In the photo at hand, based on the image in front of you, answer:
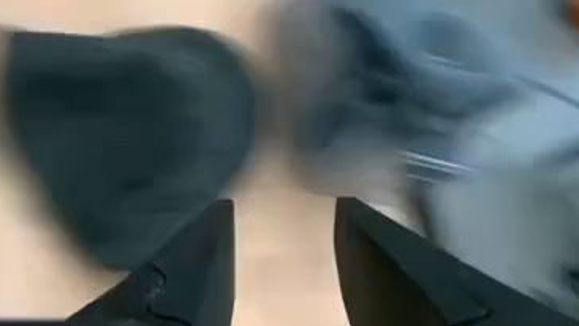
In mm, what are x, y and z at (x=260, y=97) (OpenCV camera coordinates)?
(-24, -52, 399)

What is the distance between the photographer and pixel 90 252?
29.9 centimetres

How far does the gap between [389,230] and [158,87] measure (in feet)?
0.871

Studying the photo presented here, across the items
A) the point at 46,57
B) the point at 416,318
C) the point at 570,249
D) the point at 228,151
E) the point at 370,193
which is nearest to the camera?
the point at 416,318

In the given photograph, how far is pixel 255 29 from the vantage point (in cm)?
47.9

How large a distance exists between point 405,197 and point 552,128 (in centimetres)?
285.0

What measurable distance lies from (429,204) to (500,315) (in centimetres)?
45.9

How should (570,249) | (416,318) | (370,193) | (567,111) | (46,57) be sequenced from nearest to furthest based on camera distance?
(416,318)
(46,57)
(370,193)
(570,249)
(567,111)

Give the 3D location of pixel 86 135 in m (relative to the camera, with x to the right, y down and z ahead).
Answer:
(-0.128, -0.017, 0.305)

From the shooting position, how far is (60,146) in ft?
0.978

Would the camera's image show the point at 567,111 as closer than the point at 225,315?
No

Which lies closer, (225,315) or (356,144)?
(225,315)

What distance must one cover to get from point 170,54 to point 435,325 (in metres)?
0.315

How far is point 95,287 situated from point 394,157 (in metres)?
0.231

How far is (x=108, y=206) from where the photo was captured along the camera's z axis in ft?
0.990

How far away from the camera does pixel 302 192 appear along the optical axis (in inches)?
17.10

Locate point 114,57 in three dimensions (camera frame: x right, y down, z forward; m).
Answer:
(-0.116, -0.070, 0.320)

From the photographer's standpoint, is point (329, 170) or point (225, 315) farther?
point (329, 170)

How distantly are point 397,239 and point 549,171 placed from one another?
299.2 centimetres

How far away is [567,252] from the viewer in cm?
252.9

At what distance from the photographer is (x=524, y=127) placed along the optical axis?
9.150 ft

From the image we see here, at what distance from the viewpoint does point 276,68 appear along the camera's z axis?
1.537 feet

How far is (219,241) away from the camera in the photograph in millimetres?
81
